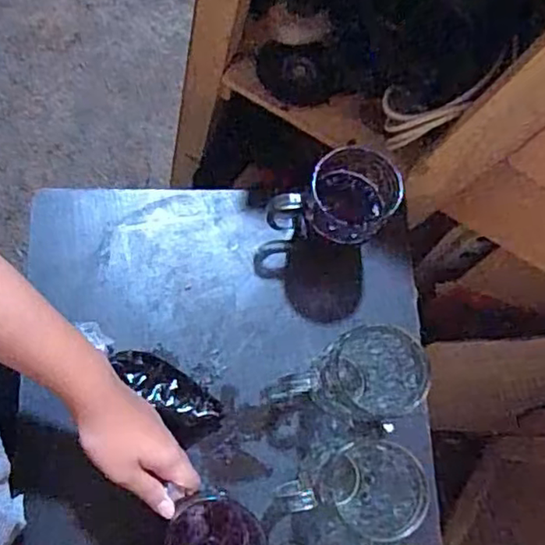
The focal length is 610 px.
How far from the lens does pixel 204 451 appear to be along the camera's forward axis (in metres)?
0.585

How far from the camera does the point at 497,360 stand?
110.5 centimetres

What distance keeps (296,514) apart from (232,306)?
205mm

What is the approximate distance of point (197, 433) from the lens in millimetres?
588

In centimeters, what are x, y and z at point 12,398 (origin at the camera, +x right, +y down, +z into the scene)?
(-24.4, 11.9, 54.0)

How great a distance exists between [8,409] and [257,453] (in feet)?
0.787

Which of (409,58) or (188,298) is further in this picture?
(409,58)

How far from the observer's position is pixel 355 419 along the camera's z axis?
60.8 centimetres

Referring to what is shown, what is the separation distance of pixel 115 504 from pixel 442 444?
810 mm

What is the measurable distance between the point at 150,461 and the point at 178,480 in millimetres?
32

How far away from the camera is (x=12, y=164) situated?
1.275 metres

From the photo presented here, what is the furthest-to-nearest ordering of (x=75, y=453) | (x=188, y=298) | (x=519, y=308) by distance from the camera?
(x=519, y=308), (x=188, y=298), (x=75, y=453)

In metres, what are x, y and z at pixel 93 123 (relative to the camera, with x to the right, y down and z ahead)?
(-0.414, -0.341, 1.351)

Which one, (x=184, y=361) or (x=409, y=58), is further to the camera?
(x=409, y=58)

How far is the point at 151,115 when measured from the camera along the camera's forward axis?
1.388m

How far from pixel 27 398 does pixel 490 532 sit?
84.6 centimetres

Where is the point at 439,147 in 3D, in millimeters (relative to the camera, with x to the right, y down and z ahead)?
(158, -124, 657)

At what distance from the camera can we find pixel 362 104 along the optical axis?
73.0cm

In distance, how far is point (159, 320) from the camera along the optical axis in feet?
1.994

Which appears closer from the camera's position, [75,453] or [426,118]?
[75,453]

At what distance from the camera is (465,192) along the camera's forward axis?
2.285 ft

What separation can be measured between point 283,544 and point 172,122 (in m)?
1.038

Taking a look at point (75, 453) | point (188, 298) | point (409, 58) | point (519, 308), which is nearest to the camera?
point (75, 453)
